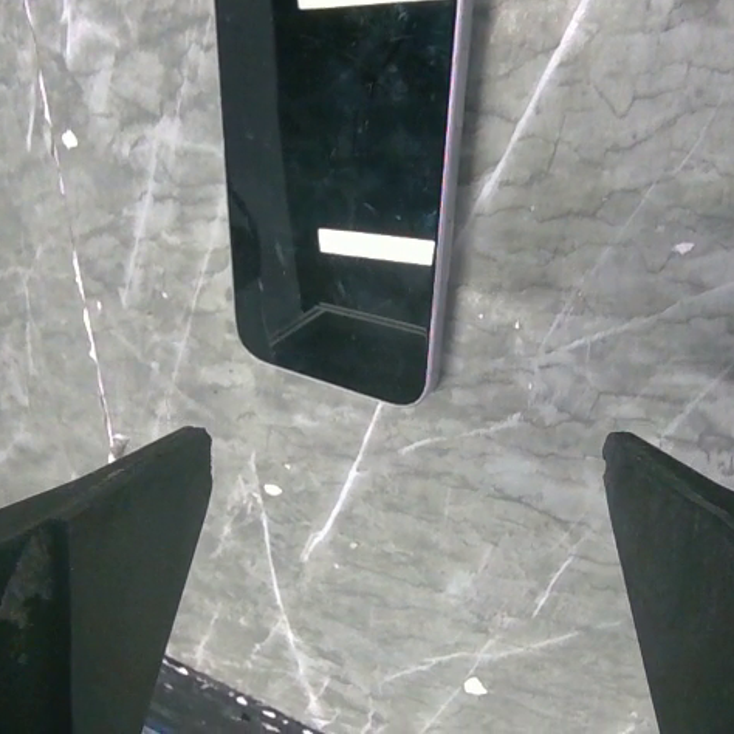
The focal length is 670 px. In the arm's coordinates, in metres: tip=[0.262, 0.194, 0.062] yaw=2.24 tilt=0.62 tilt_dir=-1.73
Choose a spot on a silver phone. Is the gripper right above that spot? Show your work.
Silver phone: at (342, 61)
Where the gripper would land: (491, 356)
Gap right in the picture: about -0.040 m
Gap up in the picture: about 0.077 m
Picture right, in the arm's axes = (cos(yaw), sin(yaw)) = (cos(2.24), sin(2.24)) = (-0.620, 0.784)
Picture up, in the arm's axes = (-sin(yaw), cos(yaw)) = (-0.784, -0.620)
Move = gap right * picture right + gap up * picture up = -0.040 * (-0.620, 0.784) + 0.077 * (-0.784, -0.620) = (-0.036, -0.079) m
Goal = tip + move = (0.262, 0.194) + (-0.036, -0.079) = (0.226, 0.115) m
Length of the move = sqrt((-0.036)^2 + (-0.079)^2) = 0.087 m
Lined up (within 0.02 m)? 0.087 >= 0.02, so no
